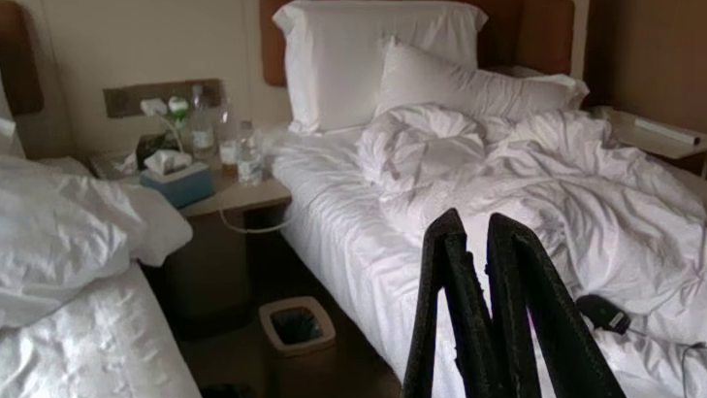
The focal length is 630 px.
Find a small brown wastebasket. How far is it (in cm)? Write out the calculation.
Position in the image: (299, 361)
Opposite edges: (264, 368), (338, 362)
Apparent span = sqrt((338 - 264)**2 + (368 - 362)**2) = 74 px
True span ~ 19.2 cm
Depth = focal length * true span / apparent span = 630 * 19.2 / 74 = 163.5 cm
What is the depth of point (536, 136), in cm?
155.0
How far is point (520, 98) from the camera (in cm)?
215.5
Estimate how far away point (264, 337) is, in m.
1.638
